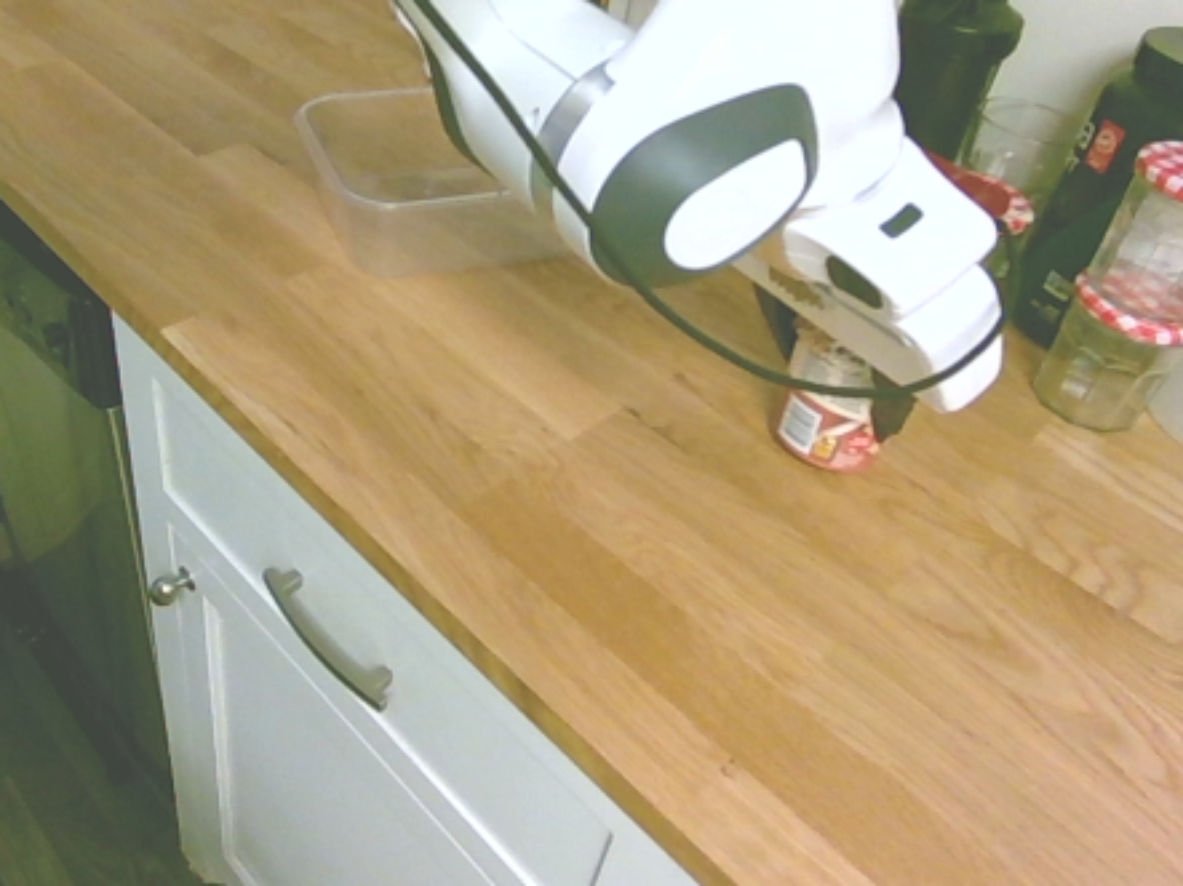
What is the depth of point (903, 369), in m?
0.53
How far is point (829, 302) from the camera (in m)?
0.55
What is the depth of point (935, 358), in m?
0.48
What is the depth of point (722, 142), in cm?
40.5
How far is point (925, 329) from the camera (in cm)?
47.9
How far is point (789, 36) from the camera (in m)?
0.41
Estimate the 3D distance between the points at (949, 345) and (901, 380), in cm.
5.4
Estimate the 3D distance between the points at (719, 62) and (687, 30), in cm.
1.8
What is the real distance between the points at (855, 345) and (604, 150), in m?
0.22
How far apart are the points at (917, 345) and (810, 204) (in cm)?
8.3
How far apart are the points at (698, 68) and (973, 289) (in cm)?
18.3
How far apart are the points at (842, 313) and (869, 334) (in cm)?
1.8
